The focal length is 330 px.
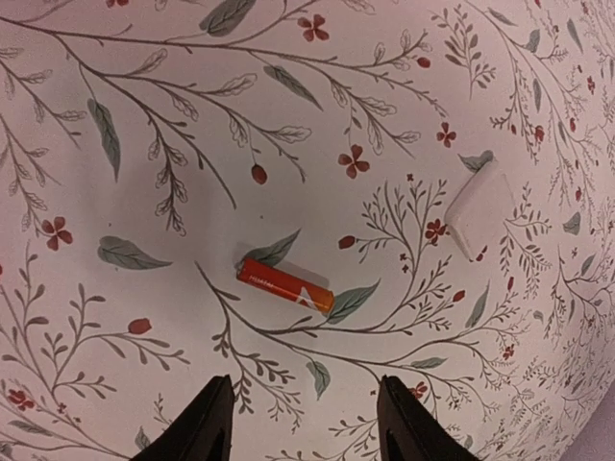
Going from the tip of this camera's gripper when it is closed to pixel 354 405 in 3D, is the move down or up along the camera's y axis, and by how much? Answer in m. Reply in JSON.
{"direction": "down", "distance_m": 0.051}

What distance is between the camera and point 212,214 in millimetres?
128

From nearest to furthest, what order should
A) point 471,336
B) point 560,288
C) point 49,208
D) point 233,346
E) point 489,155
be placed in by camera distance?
point 49,208 < point 233,346 < point 489,155 < point 471,336 < point 560,288

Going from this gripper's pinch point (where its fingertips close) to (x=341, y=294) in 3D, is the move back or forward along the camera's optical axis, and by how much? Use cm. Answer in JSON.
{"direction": "forward", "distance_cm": 5.8}

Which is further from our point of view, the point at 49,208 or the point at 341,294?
the point at 341,294

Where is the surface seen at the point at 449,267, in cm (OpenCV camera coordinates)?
(7.9, 2.3, 16.7)

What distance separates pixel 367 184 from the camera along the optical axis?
0.474 ft

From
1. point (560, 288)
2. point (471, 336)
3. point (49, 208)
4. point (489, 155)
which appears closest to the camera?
point (49, 208)

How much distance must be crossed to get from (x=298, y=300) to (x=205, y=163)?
7.0 cm

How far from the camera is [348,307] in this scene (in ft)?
0.504

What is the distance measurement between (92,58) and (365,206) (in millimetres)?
136

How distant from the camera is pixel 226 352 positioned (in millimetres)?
140

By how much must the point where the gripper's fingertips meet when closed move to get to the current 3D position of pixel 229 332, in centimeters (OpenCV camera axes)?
(-3.4, -0.5, 4.6)

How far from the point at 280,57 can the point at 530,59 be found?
171mm

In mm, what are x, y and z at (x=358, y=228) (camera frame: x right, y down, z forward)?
(25, 1, 147)

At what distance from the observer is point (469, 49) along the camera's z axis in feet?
0.485

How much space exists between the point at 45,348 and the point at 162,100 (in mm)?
127

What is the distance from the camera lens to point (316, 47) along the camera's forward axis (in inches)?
5.00

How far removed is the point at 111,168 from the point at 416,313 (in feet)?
0.535

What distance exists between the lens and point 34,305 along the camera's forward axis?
0.111m

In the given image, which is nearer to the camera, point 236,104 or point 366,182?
point 236,104

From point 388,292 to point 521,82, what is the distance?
157 millimetres

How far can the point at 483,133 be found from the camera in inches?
6.27

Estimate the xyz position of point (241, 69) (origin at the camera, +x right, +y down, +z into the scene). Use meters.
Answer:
(-0.025, -0.063, 0.121)

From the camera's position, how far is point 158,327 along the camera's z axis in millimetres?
129

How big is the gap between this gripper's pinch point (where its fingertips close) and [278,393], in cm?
7.0
